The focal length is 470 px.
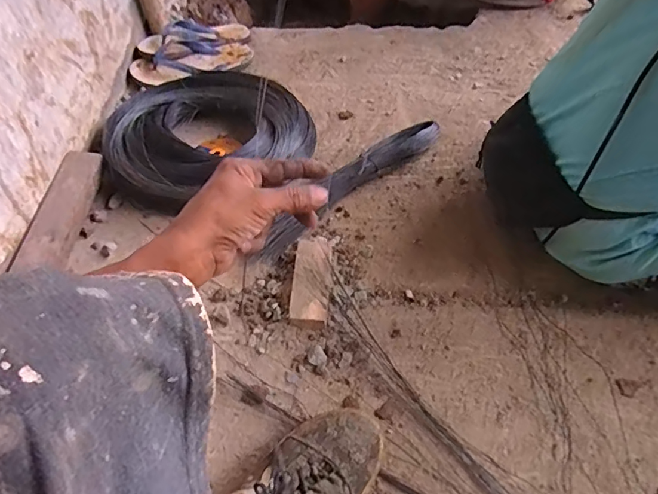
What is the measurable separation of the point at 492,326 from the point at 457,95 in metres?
0.53

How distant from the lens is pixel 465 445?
597 mm

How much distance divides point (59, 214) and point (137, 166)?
14.7cm

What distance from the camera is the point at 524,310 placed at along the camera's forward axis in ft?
2.32

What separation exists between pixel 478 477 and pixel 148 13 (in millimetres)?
1048

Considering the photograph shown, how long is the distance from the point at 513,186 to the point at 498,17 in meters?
0.64

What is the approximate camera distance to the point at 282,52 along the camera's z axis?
3.522 feet

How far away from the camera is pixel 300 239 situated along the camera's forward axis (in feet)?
2.52

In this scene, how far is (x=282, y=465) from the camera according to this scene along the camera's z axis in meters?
0.52

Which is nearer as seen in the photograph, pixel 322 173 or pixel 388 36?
pixel 322 173

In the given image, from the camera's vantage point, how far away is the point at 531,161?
71.1cm

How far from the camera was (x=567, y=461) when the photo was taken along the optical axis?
22.99 inches

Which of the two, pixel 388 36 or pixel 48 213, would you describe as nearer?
pixel 48 213

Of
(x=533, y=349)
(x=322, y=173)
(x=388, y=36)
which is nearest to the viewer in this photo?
(x=322, y=173)

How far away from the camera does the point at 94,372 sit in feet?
0.66

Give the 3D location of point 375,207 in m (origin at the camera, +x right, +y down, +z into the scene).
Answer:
(0.081, -0.069, 0.825)

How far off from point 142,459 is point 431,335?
0.52 metres

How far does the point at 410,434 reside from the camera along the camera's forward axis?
0.61 meters

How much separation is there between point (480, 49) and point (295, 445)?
37.60 inches

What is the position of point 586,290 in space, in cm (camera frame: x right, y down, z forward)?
(38.8, 6.6, 71.5)

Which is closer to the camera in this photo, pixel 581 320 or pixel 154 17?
pixel 581 320

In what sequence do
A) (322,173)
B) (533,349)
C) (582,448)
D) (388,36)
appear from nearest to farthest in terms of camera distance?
(322,173) < (582,448) < (533,349) < (388,36)

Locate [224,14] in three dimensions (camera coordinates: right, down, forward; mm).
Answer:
(-357, -797, 1623)
